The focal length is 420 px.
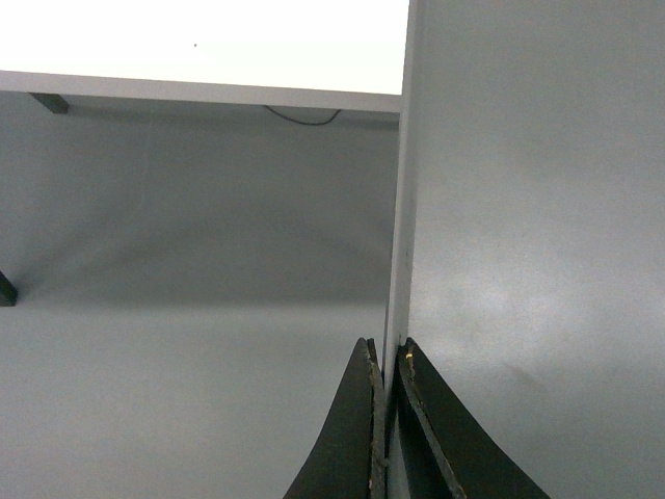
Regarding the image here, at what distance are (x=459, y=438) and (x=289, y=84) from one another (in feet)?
1.013

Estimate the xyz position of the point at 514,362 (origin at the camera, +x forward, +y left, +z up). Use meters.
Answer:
(0.107, -0.044, -0.026)

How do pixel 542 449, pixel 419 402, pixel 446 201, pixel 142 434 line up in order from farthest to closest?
pixel 142 434 → pixel 446 201 → pixel 542 449 → pixel 419 402

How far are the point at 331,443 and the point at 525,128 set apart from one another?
10.7 cm

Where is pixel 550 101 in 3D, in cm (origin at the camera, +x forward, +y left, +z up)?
(13.0, -6.5, 4.9)

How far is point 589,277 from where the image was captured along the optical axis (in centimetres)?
11.5

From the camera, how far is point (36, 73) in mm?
290

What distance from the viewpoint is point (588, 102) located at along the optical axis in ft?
0.436

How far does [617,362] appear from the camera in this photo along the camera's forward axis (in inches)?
4.44

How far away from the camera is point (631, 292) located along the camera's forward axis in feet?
0.387

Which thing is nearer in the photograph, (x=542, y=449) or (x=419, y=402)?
(x=419, y=402)

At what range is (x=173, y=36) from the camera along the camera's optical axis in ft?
1.099

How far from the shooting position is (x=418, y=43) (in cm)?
13.2

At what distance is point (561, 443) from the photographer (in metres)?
0.103

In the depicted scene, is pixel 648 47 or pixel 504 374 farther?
pixel 648 47

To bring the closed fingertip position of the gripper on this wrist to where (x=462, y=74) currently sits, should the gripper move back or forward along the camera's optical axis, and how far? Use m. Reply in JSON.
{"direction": "forward", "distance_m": 0.031}

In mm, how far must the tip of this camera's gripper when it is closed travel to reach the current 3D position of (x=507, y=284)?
42

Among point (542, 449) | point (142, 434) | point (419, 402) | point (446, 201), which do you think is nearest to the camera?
point (419, 402)

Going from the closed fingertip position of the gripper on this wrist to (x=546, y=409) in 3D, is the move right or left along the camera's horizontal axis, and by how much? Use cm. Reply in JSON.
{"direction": "right", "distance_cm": 4.2}

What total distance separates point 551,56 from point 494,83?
0.079ft

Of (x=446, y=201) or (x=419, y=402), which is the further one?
(x=446, y=201)

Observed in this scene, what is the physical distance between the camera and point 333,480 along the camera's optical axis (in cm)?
6.1

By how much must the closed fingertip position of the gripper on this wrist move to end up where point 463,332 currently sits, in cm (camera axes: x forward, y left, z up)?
(0.7, -2.2, 0.4)

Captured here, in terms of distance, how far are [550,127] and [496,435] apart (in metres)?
0.091

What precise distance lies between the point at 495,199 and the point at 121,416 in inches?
38.43

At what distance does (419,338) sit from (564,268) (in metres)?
0.045

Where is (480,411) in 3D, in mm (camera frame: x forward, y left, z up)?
(102, -34, -37)
